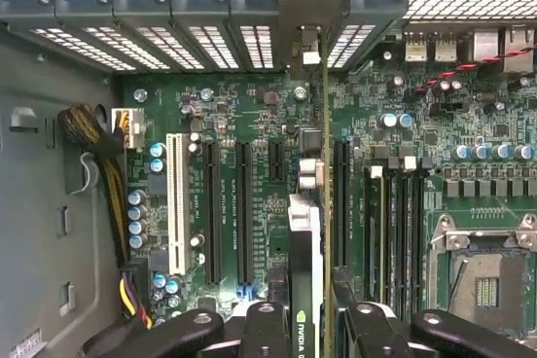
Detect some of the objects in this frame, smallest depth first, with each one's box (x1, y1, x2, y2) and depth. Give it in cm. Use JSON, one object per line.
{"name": "black cable bundle", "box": [57, 105, 129, 268], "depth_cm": 17.2}
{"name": "black RAM slot", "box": [363, 168, 383, 302], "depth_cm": 23.0}
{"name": "white PCI slot", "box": [166, 133, 189, 275], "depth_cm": 23.0}
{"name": "black PCIe slot", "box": [235, 142, 255, 284], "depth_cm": 23.5}
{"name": "black RAM slot", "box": [268, 140, 284, 183], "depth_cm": 23.5}
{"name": "black PCIe slot", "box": [333, 141, 350, 267], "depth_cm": 23.5}
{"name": "black PCIe slot", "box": [202, 142, 222, 284], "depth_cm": 23.6}
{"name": "black PCIe slot", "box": [393, 174, 411, 321], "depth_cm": 24.3}
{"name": "black RAM slot", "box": [409, 169, 426, 316], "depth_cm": 24.3}

